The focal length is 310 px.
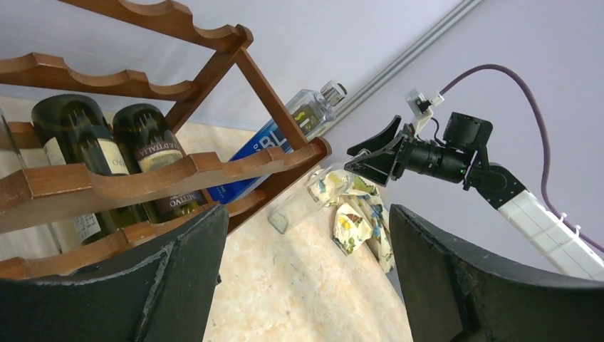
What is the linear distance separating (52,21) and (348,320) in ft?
2.328

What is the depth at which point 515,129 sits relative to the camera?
80.9 centimetres

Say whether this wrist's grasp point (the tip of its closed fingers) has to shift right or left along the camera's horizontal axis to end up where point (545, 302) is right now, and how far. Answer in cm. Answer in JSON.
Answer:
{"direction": "right", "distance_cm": 4.0}

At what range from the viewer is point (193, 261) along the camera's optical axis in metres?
0.105

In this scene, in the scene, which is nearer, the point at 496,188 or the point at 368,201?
the point at 496,188

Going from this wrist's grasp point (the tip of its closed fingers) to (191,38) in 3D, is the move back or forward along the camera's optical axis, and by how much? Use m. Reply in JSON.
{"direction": "forward", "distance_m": 0.235}

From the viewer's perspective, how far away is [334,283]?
70.3cm

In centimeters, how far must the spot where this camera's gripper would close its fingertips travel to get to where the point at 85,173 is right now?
11.5

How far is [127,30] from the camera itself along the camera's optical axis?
436 mm

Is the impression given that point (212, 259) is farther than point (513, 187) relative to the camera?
No

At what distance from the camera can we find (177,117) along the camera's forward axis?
51.6cm

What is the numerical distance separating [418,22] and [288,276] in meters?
0.736

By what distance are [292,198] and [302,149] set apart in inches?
11.88

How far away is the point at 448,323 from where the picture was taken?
86mm

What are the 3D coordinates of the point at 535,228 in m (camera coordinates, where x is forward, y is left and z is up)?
(0.486, -0.364, -0.091)

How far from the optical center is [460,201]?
0.881 metres

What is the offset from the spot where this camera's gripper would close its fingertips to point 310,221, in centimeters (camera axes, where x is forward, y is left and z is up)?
(63.5, -0.8, -10.8)

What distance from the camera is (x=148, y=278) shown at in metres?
0.076

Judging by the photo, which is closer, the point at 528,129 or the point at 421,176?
the point at 528,129

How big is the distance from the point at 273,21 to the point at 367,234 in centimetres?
62.2

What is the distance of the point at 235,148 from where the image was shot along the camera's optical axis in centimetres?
74.0

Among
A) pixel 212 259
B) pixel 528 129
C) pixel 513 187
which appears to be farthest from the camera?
pixel 528 129

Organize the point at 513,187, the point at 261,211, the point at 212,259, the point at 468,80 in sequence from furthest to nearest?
the point at 468,80, the point at 261,211, the point at 513,187, the point at 212,259

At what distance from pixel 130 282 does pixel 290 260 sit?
1.961ft

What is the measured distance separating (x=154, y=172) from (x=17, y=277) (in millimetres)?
112

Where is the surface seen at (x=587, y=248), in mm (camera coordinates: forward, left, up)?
(471, -434, -120)

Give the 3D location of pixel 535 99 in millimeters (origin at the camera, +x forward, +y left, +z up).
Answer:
(783, -589, 184)
